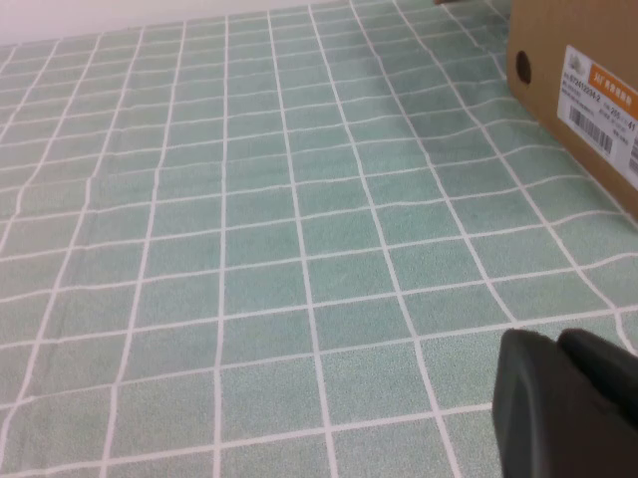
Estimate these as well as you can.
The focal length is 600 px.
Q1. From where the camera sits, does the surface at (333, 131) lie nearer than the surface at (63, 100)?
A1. yes

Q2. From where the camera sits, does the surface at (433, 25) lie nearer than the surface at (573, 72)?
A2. no

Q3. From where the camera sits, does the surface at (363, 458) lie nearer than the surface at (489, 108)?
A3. yes

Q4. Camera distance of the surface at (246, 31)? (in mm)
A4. 650 millimeters

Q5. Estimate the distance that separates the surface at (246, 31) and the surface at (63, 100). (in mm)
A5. 207 millimeters

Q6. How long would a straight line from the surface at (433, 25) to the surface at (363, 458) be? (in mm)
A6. 486 millimeters

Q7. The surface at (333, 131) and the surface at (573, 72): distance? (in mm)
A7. 170 millimeters

